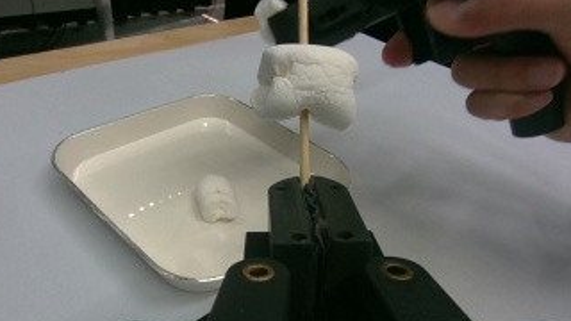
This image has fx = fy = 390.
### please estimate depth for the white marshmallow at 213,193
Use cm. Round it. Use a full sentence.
From the lens, the white marshmallow at 213,193 is about 24 cm away.

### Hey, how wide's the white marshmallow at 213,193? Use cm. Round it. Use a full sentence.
The estimated width of the white marshmallow at 213,193 is 2 cm.

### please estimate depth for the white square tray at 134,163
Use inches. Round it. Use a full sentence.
Along the camera's viewing axis, the white square tray at 134,163 is 10 in out.

